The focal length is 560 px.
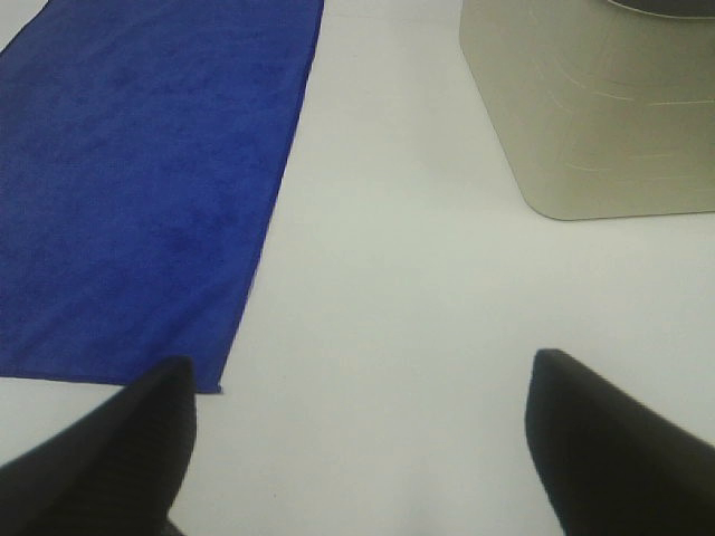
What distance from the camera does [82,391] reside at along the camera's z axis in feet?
1.145

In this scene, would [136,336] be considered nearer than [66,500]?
No

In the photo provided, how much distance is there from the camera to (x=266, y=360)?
35.7cm

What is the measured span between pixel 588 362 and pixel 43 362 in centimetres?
34.1

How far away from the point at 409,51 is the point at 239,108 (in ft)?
0.629

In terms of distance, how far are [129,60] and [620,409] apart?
21.73 inches

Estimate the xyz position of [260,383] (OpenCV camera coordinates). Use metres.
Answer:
(-0.060, 0.084, 0.348)

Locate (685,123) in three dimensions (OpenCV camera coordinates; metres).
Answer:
(0.200, -0.077, 0.344)

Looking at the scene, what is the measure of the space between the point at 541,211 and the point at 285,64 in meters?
0.285

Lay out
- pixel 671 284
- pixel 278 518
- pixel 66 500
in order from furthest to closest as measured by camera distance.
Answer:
pixel 671 284 → pixel 278 518 → pixel 66 500

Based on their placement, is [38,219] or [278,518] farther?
[38,219]

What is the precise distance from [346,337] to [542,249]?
16.1 centimetres

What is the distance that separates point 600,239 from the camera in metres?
0.418

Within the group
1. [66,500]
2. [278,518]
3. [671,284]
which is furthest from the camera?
[671,284]

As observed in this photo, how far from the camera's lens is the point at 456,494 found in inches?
12.19

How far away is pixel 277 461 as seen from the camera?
319 millimetres

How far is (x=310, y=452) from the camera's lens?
1.055 feet

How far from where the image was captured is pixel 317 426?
332mm

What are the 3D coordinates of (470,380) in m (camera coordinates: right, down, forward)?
(0.071, 0.082, 0.350)

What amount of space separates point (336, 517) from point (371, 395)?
70mm

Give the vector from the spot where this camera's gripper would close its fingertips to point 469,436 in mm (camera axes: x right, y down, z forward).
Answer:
(65, 78, 209)

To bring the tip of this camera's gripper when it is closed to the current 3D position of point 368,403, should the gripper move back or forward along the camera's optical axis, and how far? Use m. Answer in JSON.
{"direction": "forward", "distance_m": 0.220}

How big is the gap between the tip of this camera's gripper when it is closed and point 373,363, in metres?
0.240

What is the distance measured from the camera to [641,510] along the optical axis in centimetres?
7.9

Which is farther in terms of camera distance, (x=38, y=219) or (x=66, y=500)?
(x=38, y=219)

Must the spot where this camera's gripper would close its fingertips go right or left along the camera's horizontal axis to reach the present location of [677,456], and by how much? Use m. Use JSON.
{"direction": "right", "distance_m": 0.044}

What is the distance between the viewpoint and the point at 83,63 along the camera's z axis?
20.79 inches
